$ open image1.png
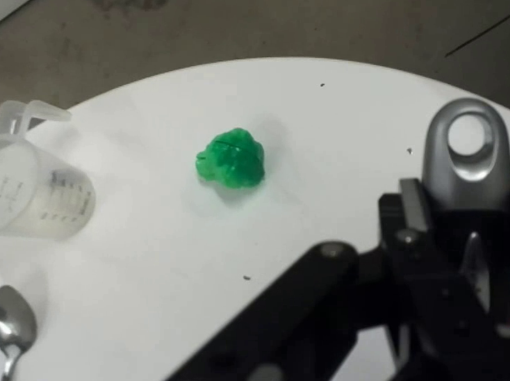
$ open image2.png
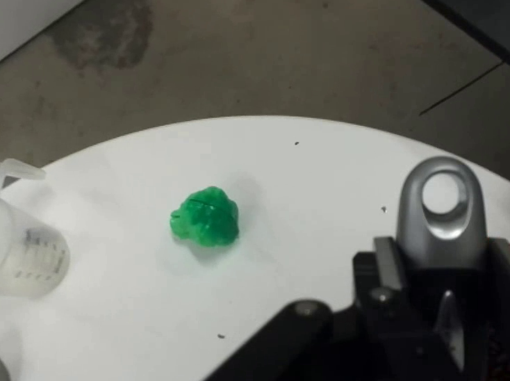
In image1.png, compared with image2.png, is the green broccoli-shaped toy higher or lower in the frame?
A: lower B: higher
B
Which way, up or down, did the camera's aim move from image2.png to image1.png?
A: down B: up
A
